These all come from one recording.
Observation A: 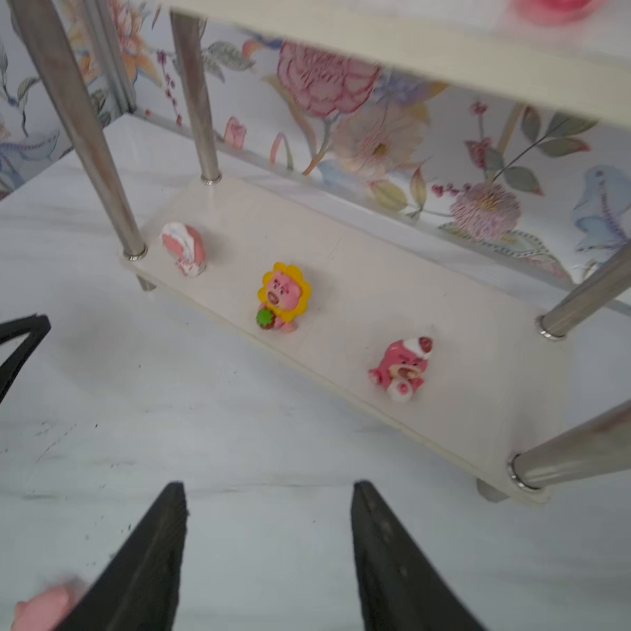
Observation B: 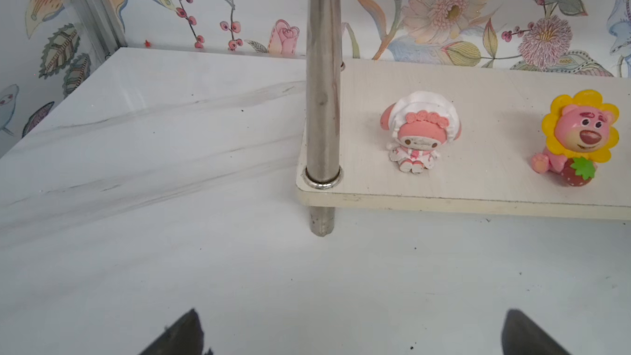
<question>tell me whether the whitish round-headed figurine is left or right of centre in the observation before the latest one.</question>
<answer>Left</answer>
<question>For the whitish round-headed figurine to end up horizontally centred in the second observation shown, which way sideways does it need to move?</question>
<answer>Left</answer>
